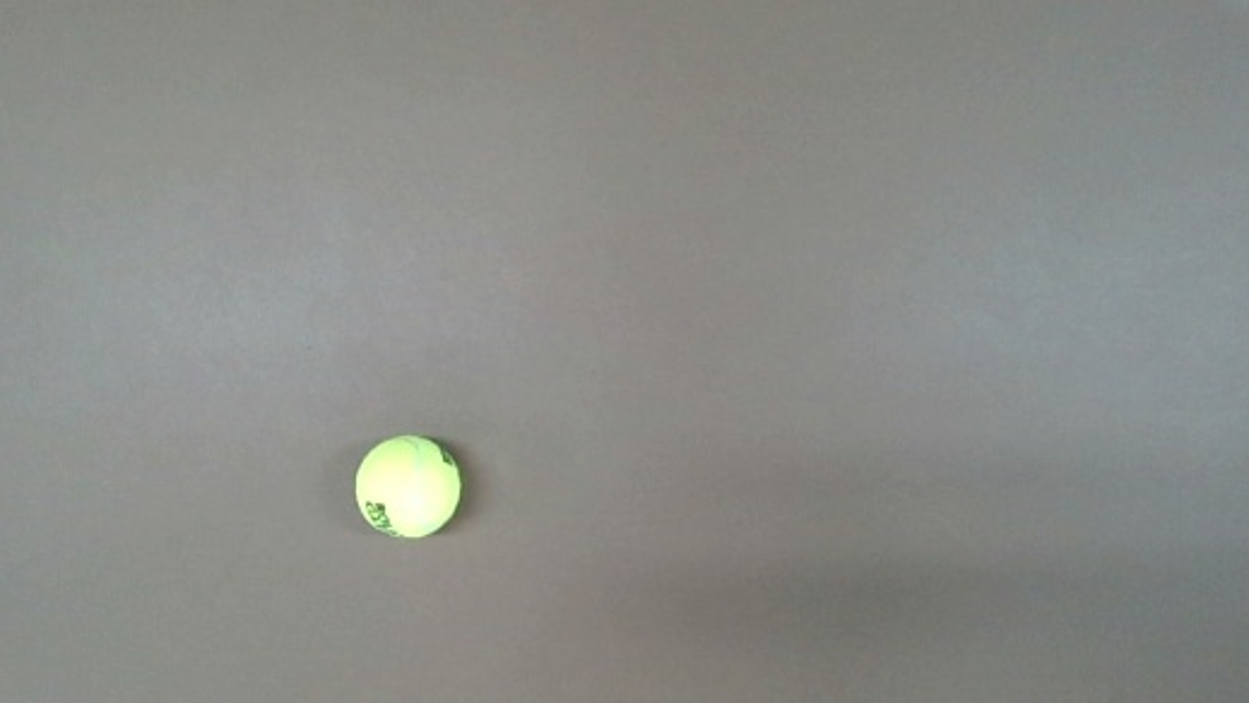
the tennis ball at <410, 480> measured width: 2.5 inches
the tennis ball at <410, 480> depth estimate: 23.3 inches
